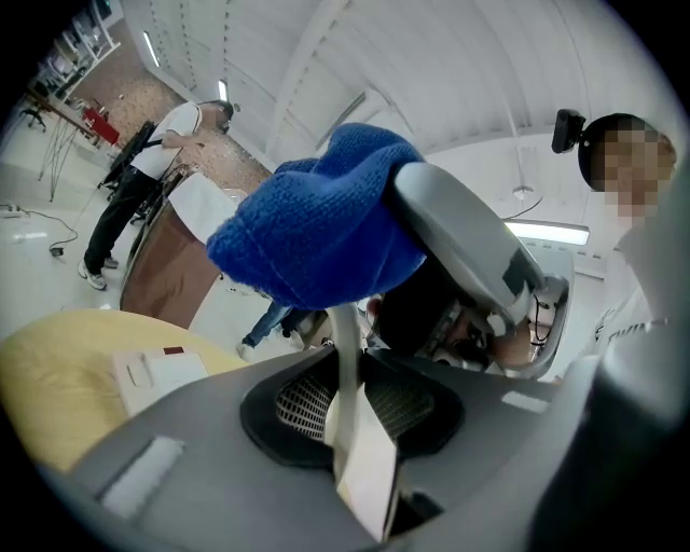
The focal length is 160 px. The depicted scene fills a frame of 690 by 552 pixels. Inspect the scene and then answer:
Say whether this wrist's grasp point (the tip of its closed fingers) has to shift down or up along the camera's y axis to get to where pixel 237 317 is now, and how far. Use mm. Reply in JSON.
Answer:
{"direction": "down", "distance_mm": 544}

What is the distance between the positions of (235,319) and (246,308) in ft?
1.22

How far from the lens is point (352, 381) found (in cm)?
9.3

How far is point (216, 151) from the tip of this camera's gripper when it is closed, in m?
4.95

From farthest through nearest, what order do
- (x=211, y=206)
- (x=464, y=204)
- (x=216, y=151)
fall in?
(x=216, y=151), (x=211, y=206), (x=464, y=204)

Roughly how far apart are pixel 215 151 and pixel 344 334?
4945 millimetres

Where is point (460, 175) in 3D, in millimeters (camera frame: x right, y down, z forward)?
(1366, -1146, 1561)

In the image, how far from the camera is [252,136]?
2.95 metres

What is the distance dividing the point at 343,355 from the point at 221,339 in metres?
1.86

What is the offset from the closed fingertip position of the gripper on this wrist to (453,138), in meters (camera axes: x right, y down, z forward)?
(1.107, -1.442, 1.139)

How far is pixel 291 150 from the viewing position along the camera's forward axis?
9.856 ft

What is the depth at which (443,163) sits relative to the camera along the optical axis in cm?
157.9

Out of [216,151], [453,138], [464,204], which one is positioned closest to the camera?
[464,204]

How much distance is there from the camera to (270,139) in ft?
8.99

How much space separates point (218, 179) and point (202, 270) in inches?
149.58

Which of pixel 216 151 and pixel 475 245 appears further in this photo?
pixel 216 151

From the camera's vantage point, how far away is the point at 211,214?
22.31 inches

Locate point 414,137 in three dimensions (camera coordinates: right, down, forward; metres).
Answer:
(0.785, -1.553, 1.509)

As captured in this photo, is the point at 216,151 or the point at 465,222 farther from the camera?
the point at 216,151

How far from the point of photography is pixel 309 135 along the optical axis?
2362 mm

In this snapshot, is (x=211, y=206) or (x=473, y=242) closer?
(x=473, y=242)

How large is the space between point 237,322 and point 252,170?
3.58 m

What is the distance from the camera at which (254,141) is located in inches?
122.52

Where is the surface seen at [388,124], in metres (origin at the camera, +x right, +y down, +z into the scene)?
(0.409, -1.441, 1.263)

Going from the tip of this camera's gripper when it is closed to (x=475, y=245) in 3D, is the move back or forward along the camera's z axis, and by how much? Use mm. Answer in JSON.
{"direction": "back", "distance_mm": 58}

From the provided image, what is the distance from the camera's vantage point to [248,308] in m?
2.12
